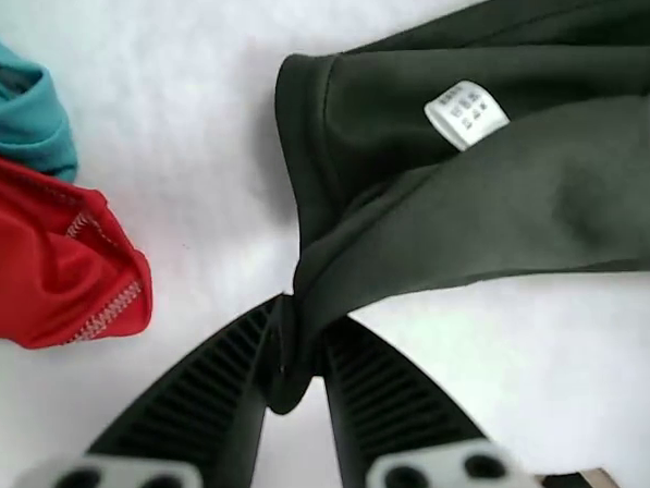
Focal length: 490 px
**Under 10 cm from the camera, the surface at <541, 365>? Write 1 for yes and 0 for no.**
0

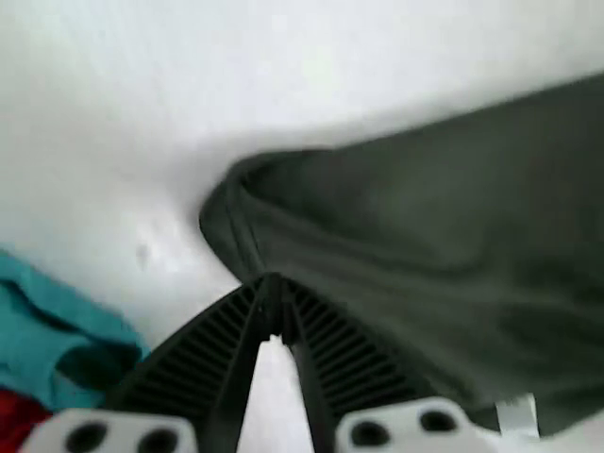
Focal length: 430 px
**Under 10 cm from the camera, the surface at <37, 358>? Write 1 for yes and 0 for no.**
0

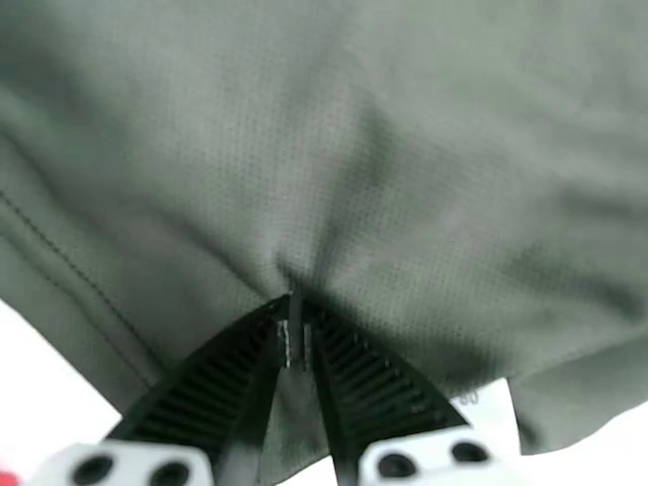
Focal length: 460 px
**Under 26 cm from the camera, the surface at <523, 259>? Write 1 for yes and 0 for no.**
1

